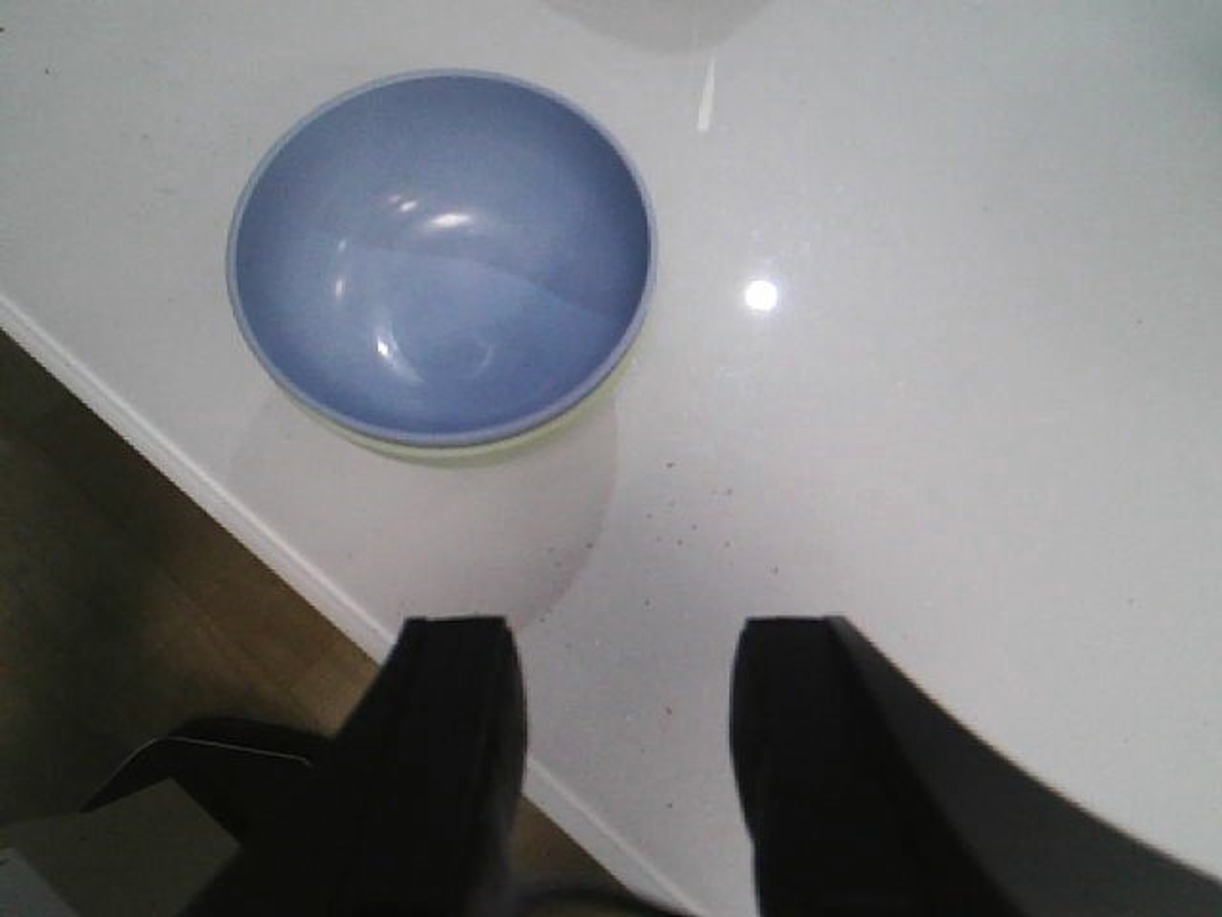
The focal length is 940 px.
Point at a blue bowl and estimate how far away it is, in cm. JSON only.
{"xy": [443, 237], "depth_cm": 36.0}
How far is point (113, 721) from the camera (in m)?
1.077
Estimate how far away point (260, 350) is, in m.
0.289
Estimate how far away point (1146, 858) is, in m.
0.069
